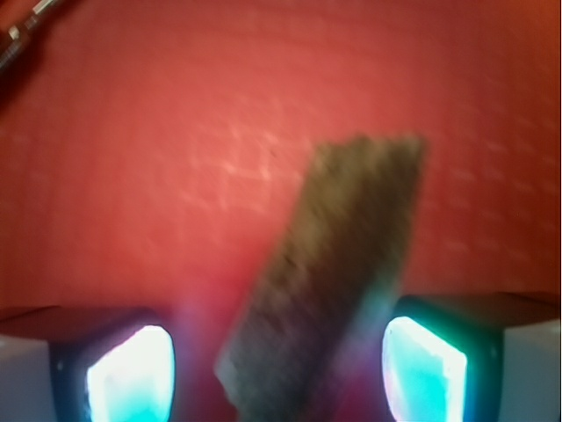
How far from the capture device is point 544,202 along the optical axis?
0.094 meters

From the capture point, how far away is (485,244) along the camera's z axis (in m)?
0.092

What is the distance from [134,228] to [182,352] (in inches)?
1.63

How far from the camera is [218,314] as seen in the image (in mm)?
89

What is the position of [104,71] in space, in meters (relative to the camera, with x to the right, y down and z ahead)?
(-0.056, -0.050, 0.096)

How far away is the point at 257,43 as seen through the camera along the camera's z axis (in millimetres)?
98

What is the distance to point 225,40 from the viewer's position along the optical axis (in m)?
0.098

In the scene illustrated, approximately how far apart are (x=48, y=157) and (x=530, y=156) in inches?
6.63

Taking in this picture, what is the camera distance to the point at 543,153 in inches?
3.77

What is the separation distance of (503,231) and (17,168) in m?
0.167

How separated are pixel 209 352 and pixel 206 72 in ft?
0.299

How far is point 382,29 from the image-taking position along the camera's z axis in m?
0.099

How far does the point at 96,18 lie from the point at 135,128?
0.154 ft

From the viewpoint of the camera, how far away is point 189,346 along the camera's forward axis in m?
0.088

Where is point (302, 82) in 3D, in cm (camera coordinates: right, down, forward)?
(1.2, -4.5, 9.7)

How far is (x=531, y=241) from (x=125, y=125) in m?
0.145

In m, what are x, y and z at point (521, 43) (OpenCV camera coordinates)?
(0.100, -0.068, 0.100)

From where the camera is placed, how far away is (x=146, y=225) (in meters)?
0.091
